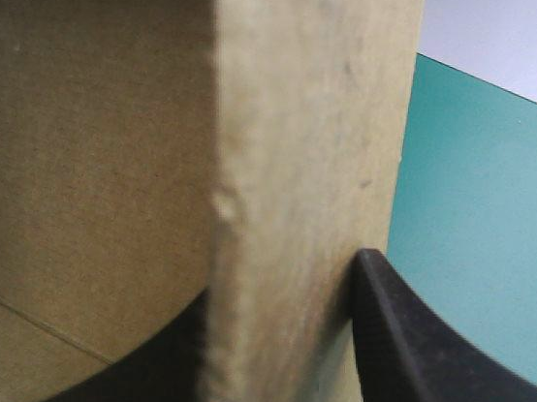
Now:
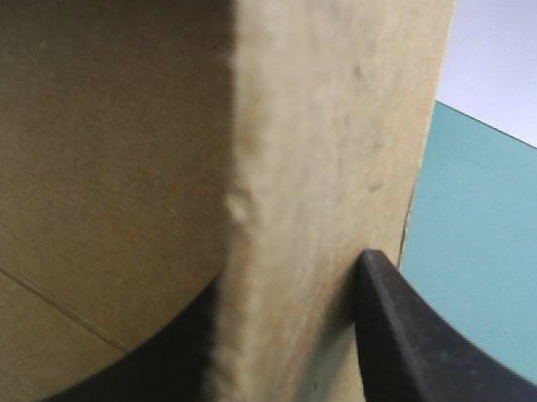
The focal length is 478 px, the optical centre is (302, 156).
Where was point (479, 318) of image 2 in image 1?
[502, 280]
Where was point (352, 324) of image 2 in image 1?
moved
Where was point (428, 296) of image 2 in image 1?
[454, 262]
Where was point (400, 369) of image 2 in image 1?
on the gripper
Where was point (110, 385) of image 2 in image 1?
on the gripper
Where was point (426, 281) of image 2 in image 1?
[452, 249]
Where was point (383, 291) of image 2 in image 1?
on the gripper
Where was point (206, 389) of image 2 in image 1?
on the gripper
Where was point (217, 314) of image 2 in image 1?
on the gripper
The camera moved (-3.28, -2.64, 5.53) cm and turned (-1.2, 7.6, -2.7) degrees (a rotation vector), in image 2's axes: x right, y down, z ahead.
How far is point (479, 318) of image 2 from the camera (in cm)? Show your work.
Match in image 1: (502, 280)
Lens distortion: small
Without the rotation = (502, 280) rotated by (1.2, -7.6, 2.7) degrees = (425, 272)
Parallax in x = 425 - 479 = -54 px
Pixels from centre = 425 - 302 = 123 px
Depth = (focal length * move right - pixels from centre * move ahead) / parallax = (478 * (-3.28) - 123 * 5.53) / (-54) = (-1567.84 - 680.19) / (-54) = -2248.03 / (-54) = 41.6 cm
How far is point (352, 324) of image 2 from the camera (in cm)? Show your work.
Match in image 1: it moved, so can't triangulate
Depth ~ 12.2 cm
